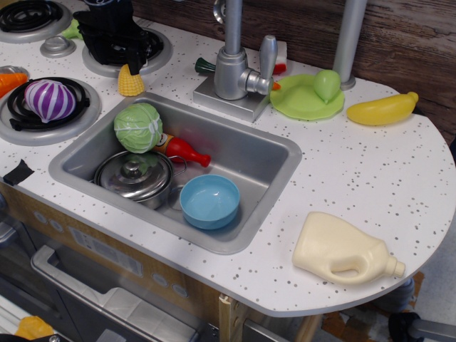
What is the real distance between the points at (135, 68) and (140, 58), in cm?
2.1
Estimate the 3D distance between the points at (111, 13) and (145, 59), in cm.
8.5
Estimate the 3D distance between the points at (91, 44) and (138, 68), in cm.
6.6
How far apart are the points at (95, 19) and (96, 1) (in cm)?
3.5
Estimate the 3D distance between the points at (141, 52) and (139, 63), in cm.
1.6
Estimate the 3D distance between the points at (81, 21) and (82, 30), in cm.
1.4
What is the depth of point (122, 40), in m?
0.539
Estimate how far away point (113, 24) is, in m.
0.510
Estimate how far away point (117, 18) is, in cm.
51.5
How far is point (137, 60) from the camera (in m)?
0.541
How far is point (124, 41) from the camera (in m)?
0.538
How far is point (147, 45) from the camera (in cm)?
53.5
